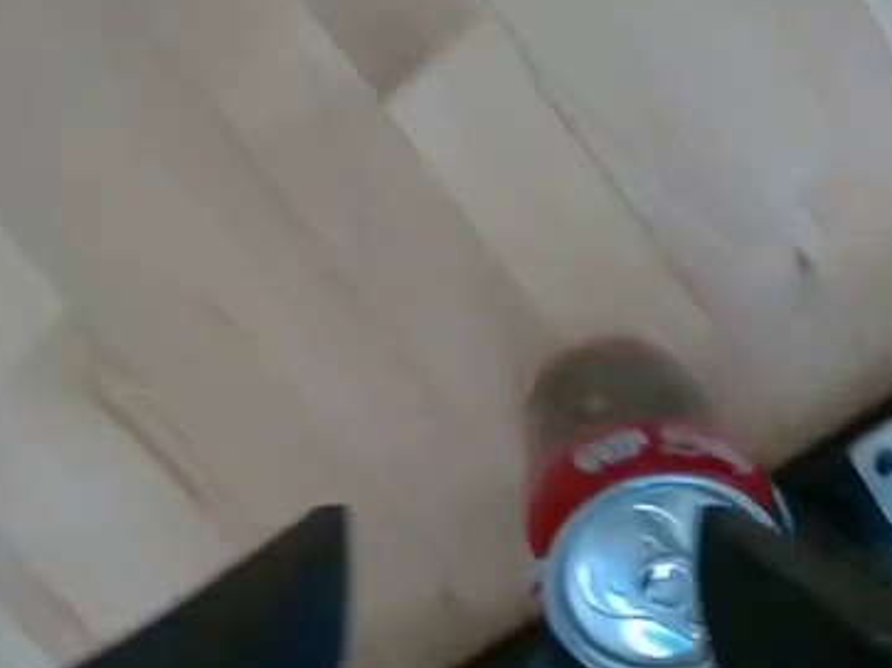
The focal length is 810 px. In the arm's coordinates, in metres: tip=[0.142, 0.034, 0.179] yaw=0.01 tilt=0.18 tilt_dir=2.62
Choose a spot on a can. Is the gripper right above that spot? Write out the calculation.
Can: pixel (634, 464)
Spot straight below the gripper: (565, 328)
Gap right in the picture ~ 0.019 m
Gap up in the picture ~ -0.012 m
Picture right, in the arm's axes = (cos(yaw), sin(yaw)) = (cos(0.01), sin(0.01)) = (1.000, 0.010)
Picture up, in the arm's axes = (-sin(yaw), cos(yaw)) = (-0.010, 1.000)
Move = gap right * picture right + gap up * picture up = 0.019 * (1.000, 0.010) + (-0.012) * (-0.010, 1.000) = (0.019, -0.012) m
Target = tip + move = (0.142, 0.034) + (0.019, -0.012) = (0.161, 0.022) m
Distance to move = sqrt(0.019**2 + (-0.012)**2) = 0.022 m
Lined up (within 0.02 m)? 0.022 >= 0.02, so no
